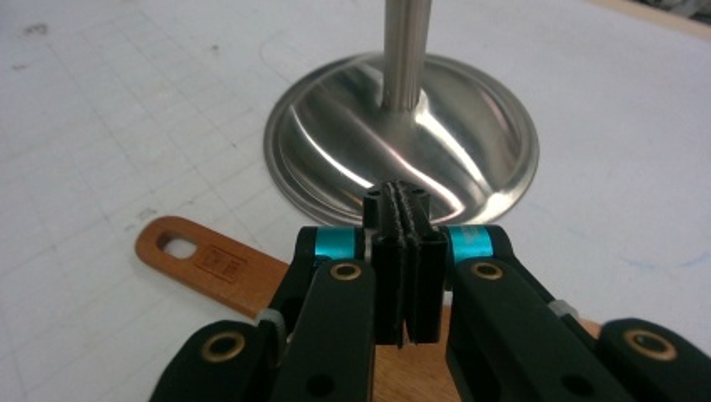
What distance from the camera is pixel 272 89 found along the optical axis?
0.756 ft

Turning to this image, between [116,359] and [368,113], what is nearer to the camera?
[116,359]

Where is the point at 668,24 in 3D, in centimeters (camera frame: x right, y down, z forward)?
(22.6, -12.7, 26.2)

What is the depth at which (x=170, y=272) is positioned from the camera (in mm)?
147

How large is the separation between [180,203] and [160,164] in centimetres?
3.2

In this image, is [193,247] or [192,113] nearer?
[193,247]

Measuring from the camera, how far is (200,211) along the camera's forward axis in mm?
174

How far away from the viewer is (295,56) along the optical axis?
0.828 ft

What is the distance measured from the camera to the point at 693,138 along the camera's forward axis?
0.630 ft

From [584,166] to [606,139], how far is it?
2.6cm

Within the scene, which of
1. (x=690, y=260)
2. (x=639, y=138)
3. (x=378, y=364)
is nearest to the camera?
(x=378, y=364)

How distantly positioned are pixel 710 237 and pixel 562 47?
15.2 centimetres

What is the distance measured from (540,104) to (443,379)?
6.61 inches

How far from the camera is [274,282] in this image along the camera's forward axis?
0.462 ft

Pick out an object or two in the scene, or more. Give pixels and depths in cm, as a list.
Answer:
- spatula [210, 263]: 14.8 cm

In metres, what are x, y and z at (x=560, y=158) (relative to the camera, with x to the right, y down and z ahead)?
(0.106, -0.022, 0.187)

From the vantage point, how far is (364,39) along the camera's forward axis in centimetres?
26.2

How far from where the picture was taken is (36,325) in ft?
0.47
